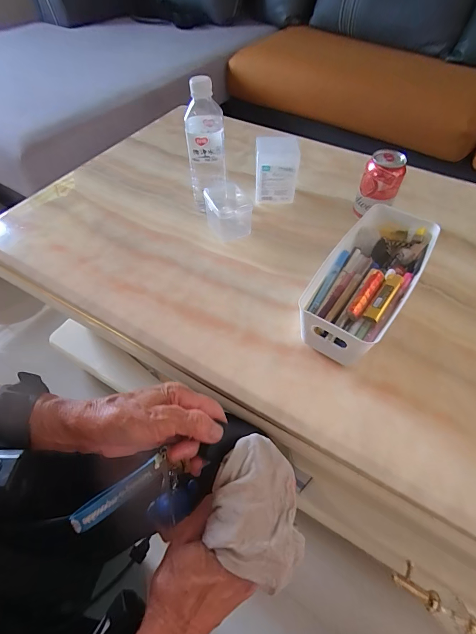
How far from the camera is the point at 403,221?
0.51m

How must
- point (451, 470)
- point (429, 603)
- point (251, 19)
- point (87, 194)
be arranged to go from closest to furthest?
1. point (451, 470)
2. point (429, 603)
3. point (87, 194)
4. point (251, 19)

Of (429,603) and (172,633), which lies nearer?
(172,633)

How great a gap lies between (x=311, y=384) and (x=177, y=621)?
26.5 cm

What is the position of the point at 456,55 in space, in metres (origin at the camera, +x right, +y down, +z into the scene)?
(0.840, -1.007, 1.293)

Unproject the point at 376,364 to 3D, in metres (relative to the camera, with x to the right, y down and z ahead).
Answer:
(0.182, 0.063, 0.443)

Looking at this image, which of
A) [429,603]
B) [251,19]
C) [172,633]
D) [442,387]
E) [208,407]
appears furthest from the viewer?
[251,19]

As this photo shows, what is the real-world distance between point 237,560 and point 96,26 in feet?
7.26

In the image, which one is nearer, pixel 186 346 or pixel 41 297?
pixel 186 346

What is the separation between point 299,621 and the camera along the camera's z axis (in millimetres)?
626

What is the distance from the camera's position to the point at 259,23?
148.0cm

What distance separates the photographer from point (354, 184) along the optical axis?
0.69 m

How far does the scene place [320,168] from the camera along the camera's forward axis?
29.74 inches

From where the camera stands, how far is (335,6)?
1.43 metres

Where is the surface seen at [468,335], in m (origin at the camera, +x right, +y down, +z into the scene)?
(0.331, 0.026, 0.481)

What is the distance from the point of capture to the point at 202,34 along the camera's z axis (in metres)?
1.50

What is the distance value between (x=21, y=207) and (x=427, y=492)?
2.629ft

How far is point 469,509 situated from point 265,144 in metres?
0.59

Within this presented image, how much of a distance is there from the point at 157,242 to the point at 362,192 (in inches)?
14.83

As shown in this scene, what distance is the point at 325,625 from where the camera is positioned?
0.63 meters

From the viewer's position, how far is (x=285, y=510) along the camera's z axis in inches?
11.01

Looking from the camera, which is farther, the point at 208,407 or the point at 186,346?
the point at 186,346

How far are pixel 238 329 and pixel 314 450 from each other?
0.19 meters
